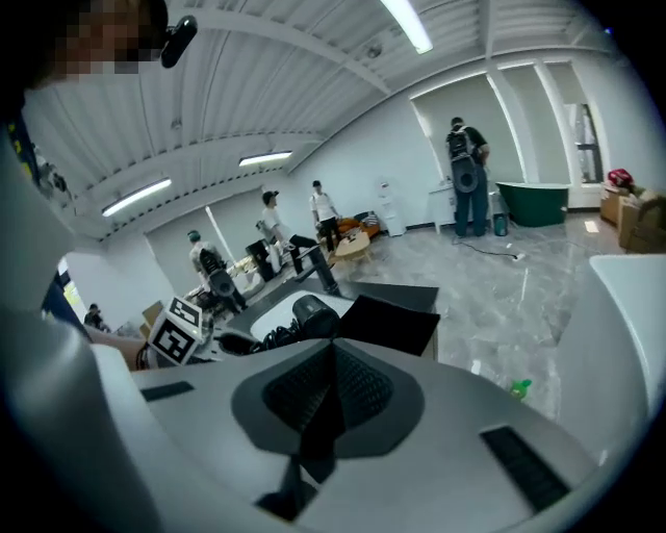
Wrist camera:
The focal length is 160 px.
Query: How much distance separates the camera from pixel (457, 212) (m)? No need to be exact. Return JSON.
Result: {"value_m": 1.94}
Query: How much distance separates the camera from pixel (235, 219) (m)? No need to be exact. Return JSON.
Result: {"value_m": 3.93}
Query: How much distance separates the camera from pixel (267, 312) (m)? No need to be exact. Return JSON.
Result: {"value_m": 0.69}
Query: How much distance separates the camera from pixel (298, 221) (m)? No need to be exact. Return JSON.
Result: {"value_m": 5.08}
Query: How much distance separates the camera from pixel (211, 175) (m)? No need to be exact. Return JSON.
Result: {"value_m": 2.80}
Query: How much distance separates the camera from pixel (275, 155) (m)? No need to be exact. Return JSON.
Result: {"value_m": 2.77}
